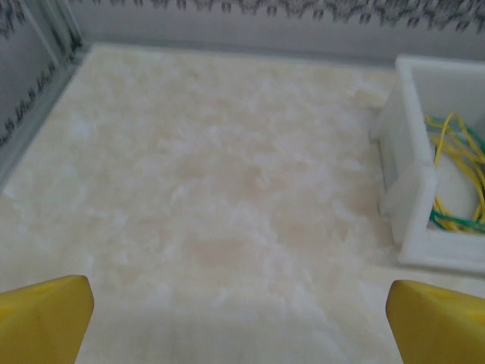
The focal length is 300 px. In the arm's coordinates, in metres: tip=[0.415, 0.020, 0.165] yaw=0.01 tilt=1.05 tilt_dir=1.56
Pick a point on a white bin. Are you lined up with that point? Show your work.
White bin: pixel (435, 87)
Spot straight below the gripper: (230, 344)
Gap right in the picture: about 0.194 m
Gap up in the picture: about 0.216 m
Picture right, in the arm's axes = (cos(yaw), sin(yaw)) = (cos(0.01), sin(0.01)) = (1.000, 0.010)
Picture up, in the arm's axes = (-sin(yaw), cos(yaw)) = (-0.010, 1.000)
Move = gap right * picture right + gap up * picture up = 0.194 * (1.000, 0.010) + 0.216 * (-0.010, 1.000) = (0.192, 0.218) m
New position = tip + move = (0.415, 0.020) + (0.192, 0.218) = (0.607, 0.238) m
Length of the move = sqrt(0.192^2 + 0.218^2) = 0.290 m
Lined up (within 0.02 m)? 0.290 >= 0.02, so no
